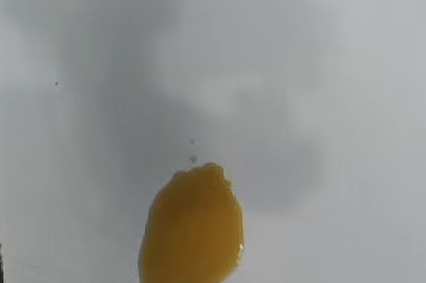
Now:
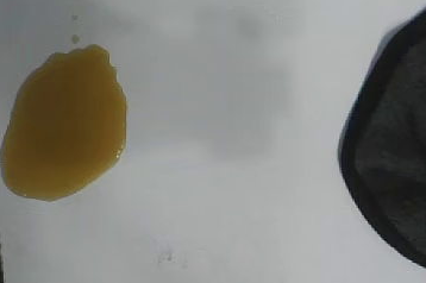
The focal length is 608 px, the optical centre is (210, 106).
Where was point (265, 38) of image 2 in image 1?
[357, 145]
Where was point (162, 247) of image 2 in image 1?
out of view
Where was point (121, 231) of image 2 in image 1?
out of view
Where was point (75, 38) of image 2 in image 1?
[193, 158]
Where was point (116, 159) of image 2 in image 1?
[236, 264]
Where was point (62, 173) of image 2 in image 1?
[191, 277]
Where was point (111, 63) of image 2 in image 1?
[224, 177]
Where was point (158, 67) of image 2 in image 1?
[265, 178]
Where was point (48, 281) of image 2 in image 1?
out of view
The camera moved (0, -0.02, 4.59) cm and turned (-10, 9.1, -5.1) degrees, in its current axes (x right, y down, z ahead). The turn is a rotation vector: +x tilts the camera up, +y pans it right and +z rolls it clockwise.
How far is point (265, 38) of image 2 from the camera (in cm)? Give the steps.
Same point in image 1: (357, 145)
Lens distortion: small
Without the rotation = (357, 145) rotated by (10, -9.1, 5.1) degrees = (259, 47)
Disparity in y = 47 - 38 = 9 px, too small to triangulate
Depth: about 26.3 cm
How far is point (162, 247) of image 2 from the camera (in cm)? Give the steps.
Same point in image 1: out of view, so can't triangulate
Depth: about 27.4 cm
